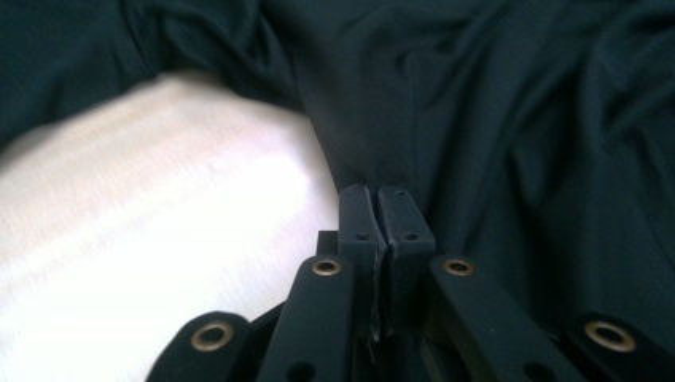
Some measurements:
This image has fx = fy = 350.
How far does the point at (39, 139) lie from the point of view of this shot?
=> About 11.2 cm from the camera.
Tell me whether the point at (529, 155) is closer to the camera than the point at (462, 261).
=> no
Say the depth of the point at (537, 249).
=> Its depth is about 12.1 cm.
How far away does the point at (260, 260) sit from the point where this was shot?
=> I'd say 11.4 cm.
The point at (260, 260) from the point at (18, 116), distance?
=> I'd say 8.9 cm.
